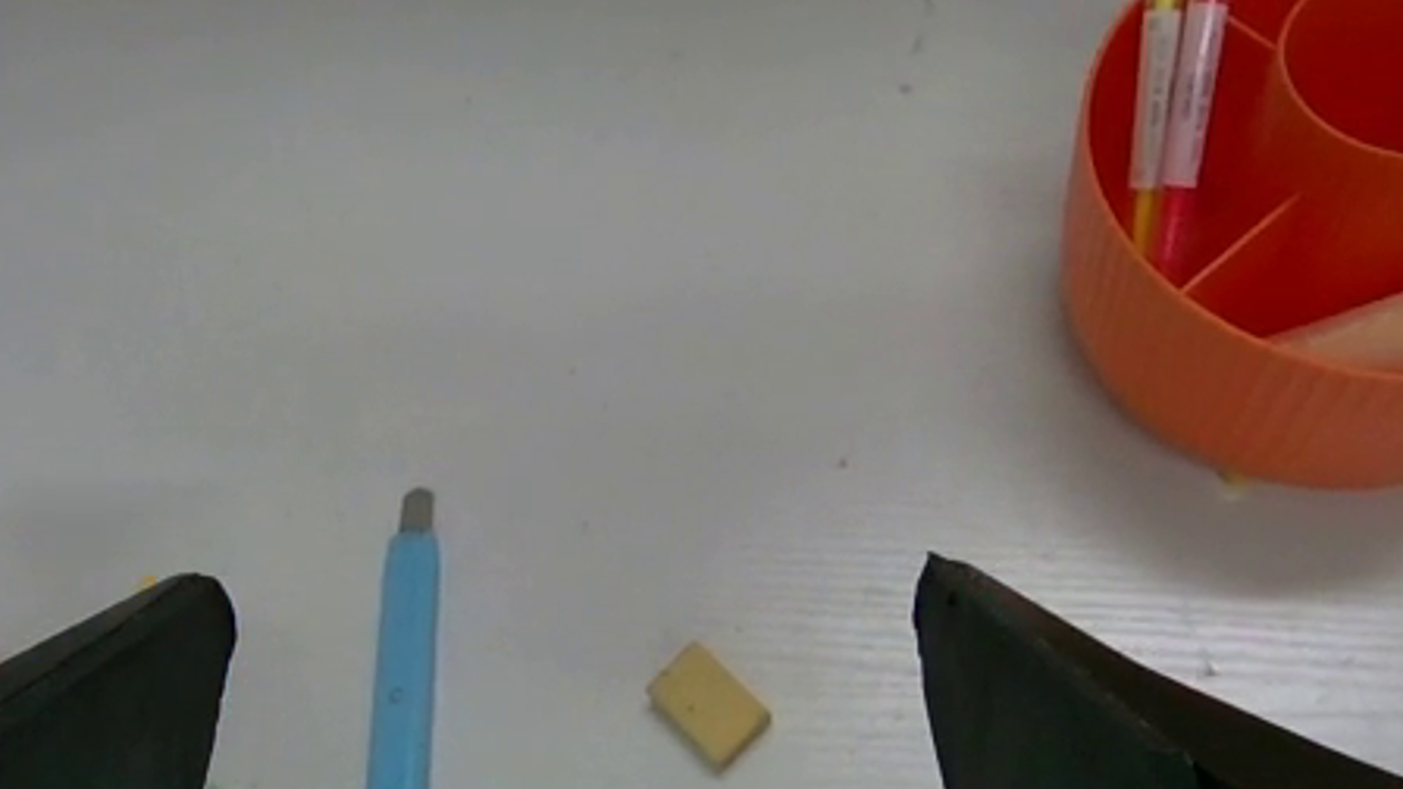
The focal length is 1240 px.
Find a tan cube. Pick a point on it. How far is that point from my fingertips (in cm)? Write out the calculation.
Where the fingertips would meet: at (569, 595), depth ~ 14.9 cm
Tan cube: at (709, 702), depth ~ 36.9 cm
Ahead = object depth - fingertip depth = 36.9 - 14.9 = 22.0 cm
Right of the fingertips ~ 3.4 cm
Down from the fingertips ~ 6.1 cm
Distance = sqrt(ahead**2 + right**2 + down**2) = sqrt(22.0**2 + 3.4**2 + 6.1**2) = 23.1 cm
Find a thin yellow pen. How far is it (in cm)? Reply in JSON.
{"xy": [1163, 51], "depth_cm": 33.5}
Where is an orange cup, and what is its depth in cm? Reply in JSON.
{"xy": [1235, 380], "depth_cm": 31.4}
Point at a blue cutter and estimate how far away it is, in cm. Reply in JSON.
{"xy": [405, 737], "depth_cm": 38.6}
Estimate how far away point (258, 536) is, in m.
0.44
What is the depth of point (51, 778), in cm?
10.2
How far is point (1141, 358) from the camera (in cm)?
34.3
